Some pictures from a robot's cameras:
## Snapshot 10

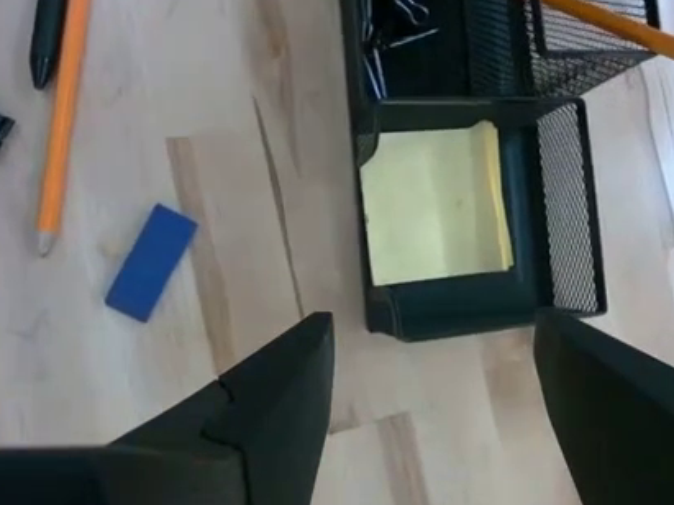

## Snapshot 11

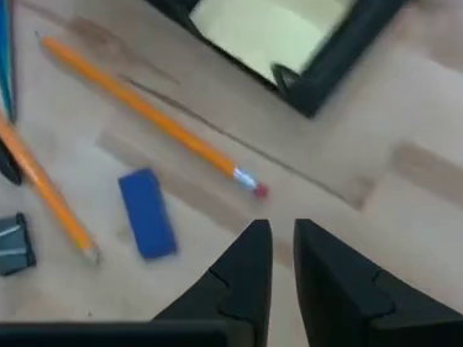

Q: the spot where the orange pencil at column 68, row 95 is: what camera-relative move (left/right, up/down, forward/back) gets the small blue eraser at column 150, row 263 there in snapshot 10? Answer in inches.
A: 1.4 in left, then 2.9 in up, then 0.1 in back
